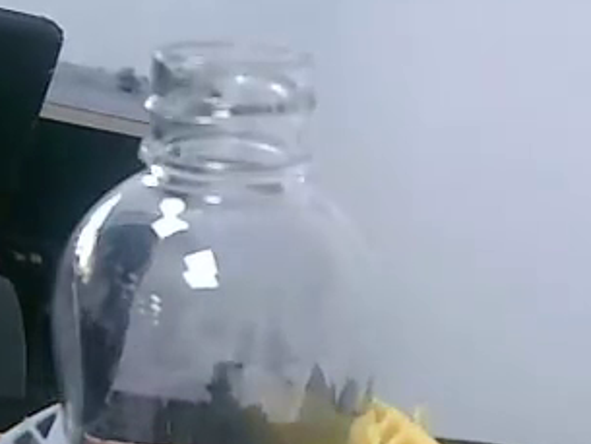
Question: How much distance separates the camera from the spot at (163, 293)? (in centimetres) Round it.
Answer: roughly 10 centimetres

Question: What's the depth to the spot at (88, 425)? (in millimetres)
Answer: roughly 102 millimetres

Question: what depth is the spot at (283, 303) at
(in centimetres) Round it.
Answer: roughly 10 centimetres

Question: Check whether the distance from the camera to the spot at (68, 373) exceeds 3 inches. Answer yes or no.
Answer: yes

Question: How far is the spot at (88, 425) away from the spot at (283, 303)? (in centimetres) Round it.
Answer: roughly 3 centimetres

